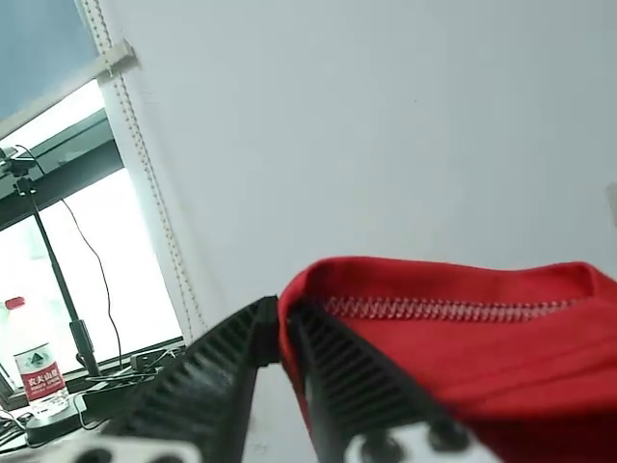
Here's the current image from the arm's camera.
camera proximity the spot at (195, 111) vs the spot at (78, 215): The spot at (195, 111)
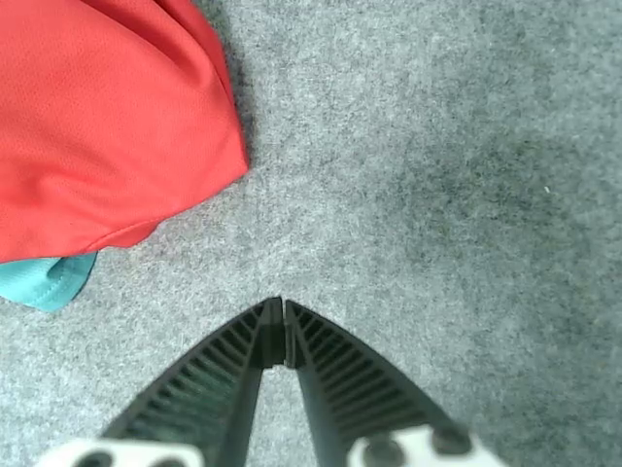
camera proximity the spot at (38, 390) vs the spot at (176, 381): The spot at (176, 381)
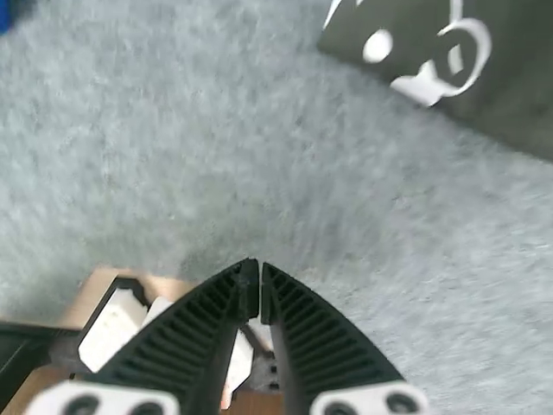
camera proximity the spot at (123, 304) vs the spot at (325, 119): The spot at (325, 119)
